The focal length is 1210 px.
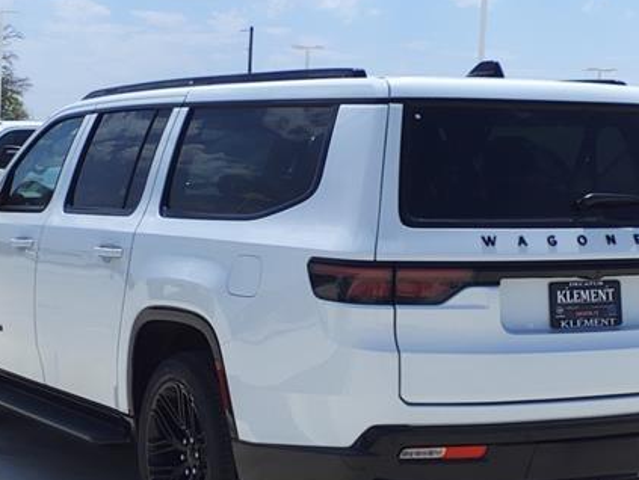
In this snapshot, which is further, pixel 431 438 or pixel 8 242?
pixel 8 242

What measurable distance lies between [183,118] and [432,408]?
6.07ft

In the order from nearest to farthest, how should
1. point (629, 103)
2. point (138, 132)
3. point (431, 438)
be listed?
point (431, 438), point (629, 103), point (138, 132)

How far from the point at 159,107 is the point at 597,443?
2.40m

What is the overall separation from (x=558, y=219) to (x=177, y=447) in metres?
1.75

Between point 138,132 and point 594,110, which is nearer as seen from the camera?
point 594,110

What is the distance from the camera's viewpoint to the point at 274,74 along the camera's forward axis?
488 cm

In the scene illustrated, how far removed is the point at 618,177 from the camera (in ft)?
14.6

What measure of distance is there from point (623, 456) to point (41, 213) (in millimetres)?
3122

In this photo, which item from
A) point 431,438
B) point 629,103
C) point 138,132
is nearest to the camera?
point 431,438

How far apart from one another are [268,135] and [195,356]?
89 centimetres

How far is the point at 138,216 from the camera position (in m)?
5.10

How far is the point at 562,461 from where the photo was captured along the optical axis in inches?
159

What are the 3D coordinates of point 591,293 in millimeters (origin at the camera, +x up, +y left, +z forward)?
(-185, -940, 4189)

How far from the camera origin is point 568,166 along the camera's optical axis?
4327 mm

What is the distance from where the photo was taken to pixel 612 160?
14.6 ft

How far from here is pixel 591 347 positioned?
13.5 ft

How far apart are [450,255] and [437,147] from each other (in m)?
0.42

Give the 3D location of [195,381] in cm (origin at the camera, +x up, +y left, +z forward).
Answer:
(-53, 47, 455)

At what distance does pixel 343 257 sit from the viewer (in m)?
3.94

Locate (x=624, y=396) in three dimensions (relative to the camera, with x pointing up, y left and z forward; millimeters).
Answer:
(-539, -1053, 4171)

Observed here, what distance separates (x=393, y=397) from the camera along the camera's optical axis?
12.7 feet

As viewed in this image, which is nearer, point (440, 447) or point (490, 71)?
point (440, 447)
